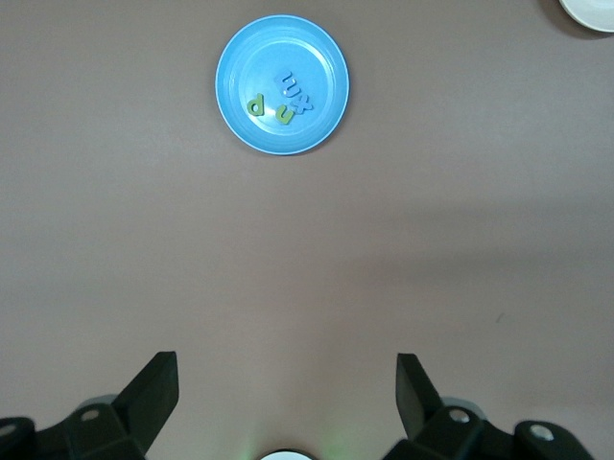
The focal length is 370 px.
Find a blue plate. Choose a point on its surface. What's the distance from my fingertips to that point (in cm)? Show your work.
Where the fingertips would meet: pixel (286, 374), depth ≈ 16.4 cm
Blue plate: pixel (282, 79), depth ≈ 56.6 cm
Forward = object depth − fingertip depth = 56.6 − 16.4 = 40.2 cm
Right of the fingertips ≈ -3.2 cm
Down from the fingertips ≈ -29.9 cm
Distance = √(forward² + right² + down²) = √(40.2² + (-3.2)² + (-29.9)²) = 50.2 cm
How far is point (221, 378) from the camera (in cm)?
66.4
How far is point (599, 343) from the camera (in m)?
0.643
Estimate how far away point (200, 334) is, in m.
0.650
